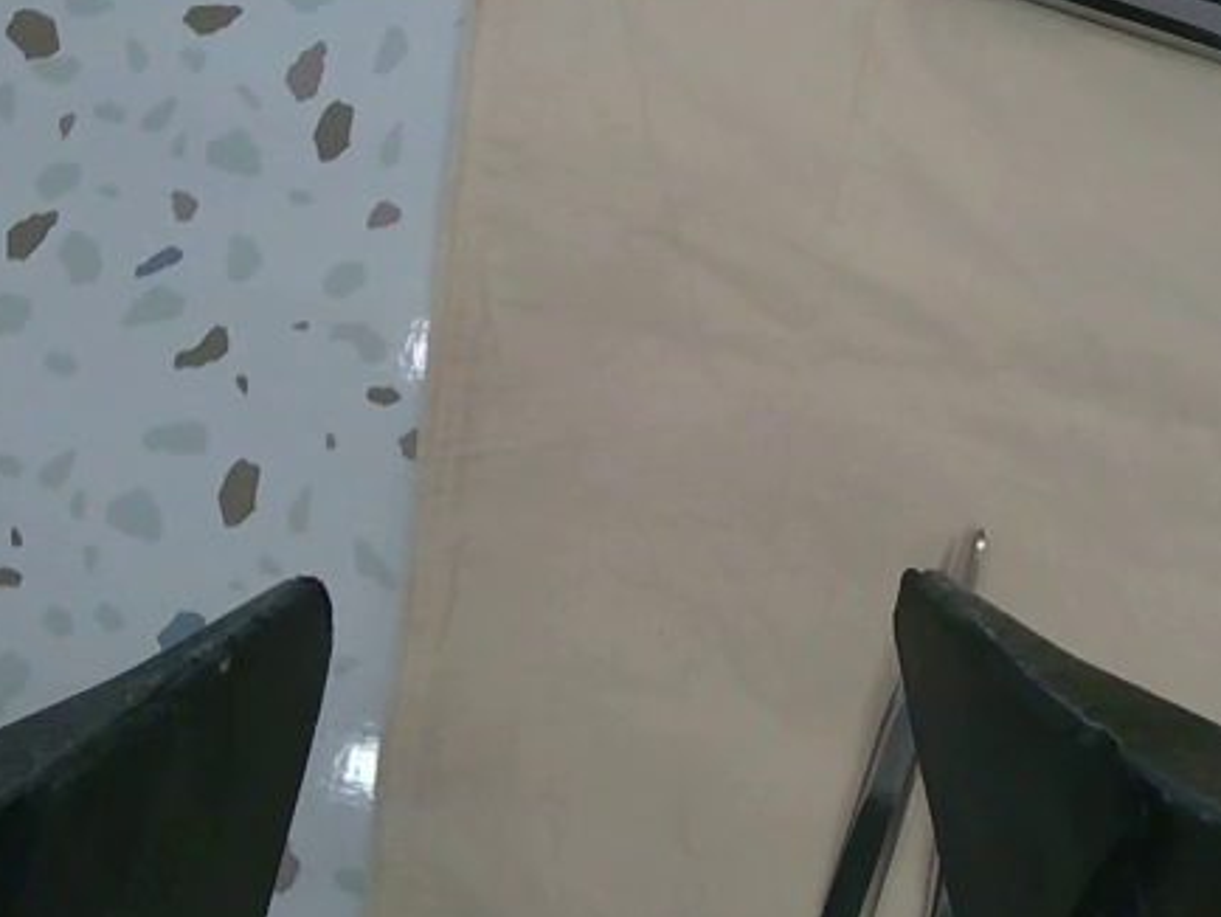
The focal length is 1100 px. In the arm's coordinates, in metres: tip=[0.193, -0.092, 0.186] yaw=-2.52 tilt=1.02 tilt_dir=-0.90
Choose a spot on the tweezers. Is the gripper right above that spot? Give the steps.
Tweezers: pixel (884, 791)
Spot straight below the gripper: (686, 610)
Gap right in the picture ≈ 0.054 m
Gap up in the picture ≈ -0.050 m
Picture right, in the arm's axes = (cos(yaw), sin(yaw)) = (cos(-2.52), sin(-2.52)) = (-0.813, -0.582)
Picture up, in the arm's axes = (-sin(yaw), cos(yaw)) = (0.582, -0.813)
Move = gap right × picture right + gap up × picture up = 0.054 × (-0.813, -0.582) + (-0.050) × (0.582, -0.813) = (-0.073, 0.009) m
New position = tip + move = (0.193, -0.092) + (-0.073, 0.009) = (0.120, -0.083) m
Distance to move = √((-0.073)² + 0.009²) = 0.074 m
Lined up (within 0.02 m)? 0.074 ≥ 0.02, so no
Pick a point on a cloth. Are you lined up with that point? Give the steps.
Cloth: pixel (853, 257)
Spot straight below the gripper: (686, 610)
Gap right in the picture ≈ 0.050 m
Gap up in the picture ≈ 0.104 m
Picture right, in the arm's axes = (cos(yaw), sin(yaw)) = (cos(-2.52), sin(-2.52)) = (-0.813, -0.582)
Picture up, in the arm's axes = (-sin(yaw), cos(yaw)) = (0.582, -0.813)
Move = gap right × picture right + gap up × picture up = 0.050 × (-0.813, -0.582) + 0.104 × (0.582, -0.813) = (0.020, -0.114) m
New position = tip + move = (0.193, -0.092) + (0.020, -0.114) = (0.213, -0.206) m
Distance to move = √(0.020² + (-0.114)²) = 0.116 m
Lined up (within 0.02 m)? 0.116 ≥ 0.02, so no
